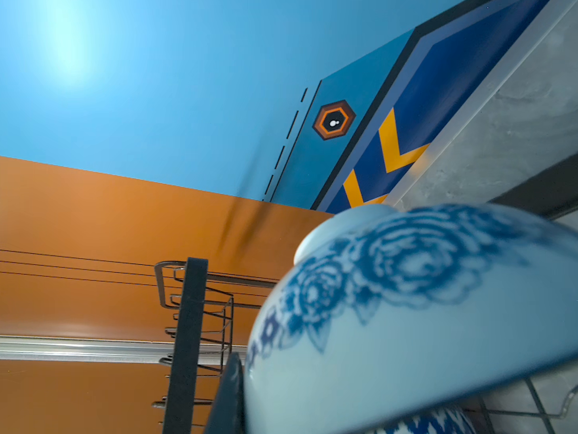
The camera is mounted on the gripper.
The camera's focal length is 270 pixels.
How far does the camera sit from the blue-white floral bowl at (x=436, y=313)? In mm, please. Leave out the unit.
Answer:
51
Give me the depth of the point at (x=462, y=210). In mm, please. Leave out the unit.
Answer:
68
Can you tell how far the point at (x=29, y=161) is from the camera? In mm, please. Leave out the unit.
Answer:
284
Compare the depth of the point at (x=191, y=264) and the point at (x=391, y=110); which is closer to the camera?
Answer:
point at (x=191, y=264)
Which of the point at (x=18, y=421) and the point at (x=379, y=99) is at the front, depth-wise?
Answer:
point at (x=379, y=99)
